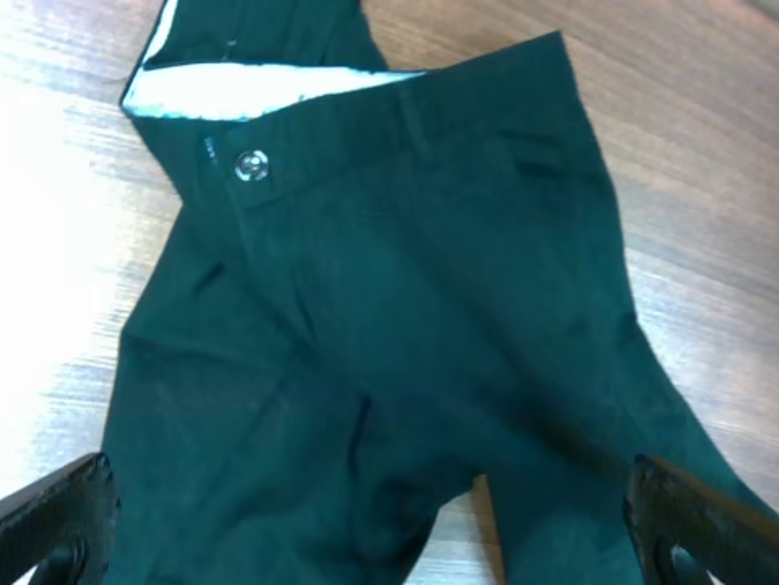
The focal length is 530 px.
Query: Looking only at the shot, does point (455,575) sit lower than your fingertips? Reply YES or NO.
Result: YES
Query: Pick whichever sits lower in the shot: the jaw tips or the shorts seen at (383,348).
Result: The jaw tips
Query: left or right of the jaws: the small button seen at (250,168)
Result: Left
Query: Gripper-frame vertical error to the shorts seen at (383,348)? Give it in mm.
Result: 99 mm down
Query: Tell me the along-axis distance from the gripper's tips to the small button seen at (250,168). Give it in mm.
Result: Approximately 218 mm
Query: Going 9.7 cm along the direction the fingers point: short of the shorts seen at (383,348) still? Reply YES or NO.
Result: YES
